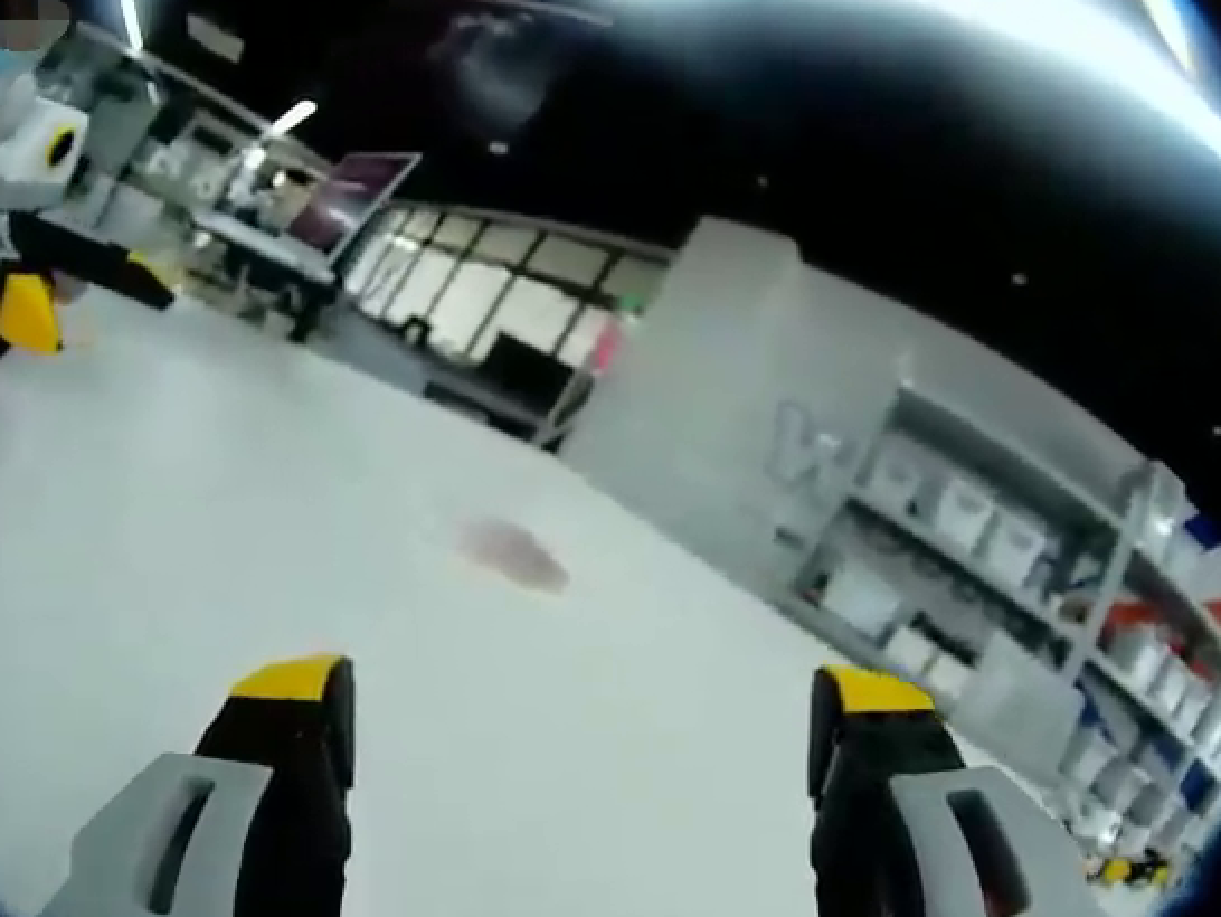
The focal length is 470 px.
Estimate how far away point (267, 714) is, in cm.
6.8
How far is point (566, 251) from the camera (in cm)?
431.3
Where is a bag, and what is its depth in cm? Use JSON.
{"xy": [510, 551], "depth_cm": 44.7}
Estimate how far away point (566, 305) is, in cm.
418.7
